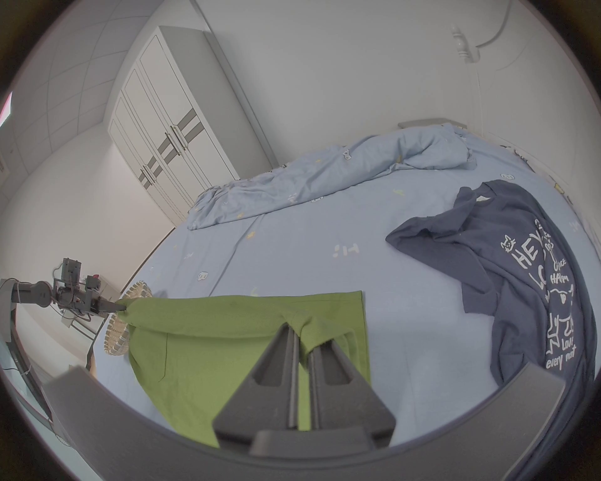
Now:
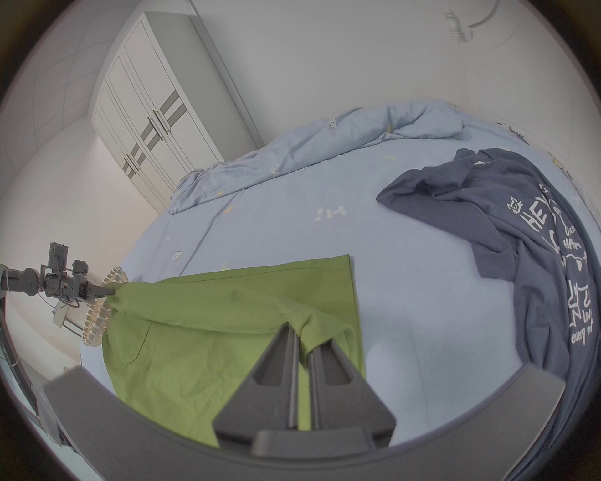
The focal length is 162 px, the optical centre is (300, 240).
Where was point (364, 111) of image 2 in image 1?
[376, 140]
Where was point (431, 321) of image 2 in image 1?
[421, 345]
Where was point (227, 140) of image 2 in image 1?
[243, 158]
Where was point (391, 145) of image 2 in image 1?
[401, 177]
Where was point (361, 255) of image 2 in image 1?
[371, 291]
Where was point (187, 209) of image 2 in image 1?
[207, 227]
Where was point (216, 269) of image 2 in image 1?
[246, 294]
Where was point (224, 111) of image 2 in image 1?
[239, 130]
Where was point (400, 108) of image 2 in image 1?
[410, 138]
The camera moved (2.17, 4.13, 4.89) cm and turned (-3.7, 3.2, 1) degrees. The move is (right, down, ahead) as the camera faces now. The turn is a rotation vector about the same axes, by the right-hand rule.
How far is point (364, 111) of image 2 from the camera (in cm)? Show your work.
Match in image 1: (376, 140)
Lens distortion: too large to triangulate
Estimated depth: about 42.5 cm
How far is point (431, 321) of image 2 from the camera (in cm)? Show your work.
Match in image 1: (421, 345)
Lens distortion: too large to triangulate
Estimated depth: about 11.0 cm
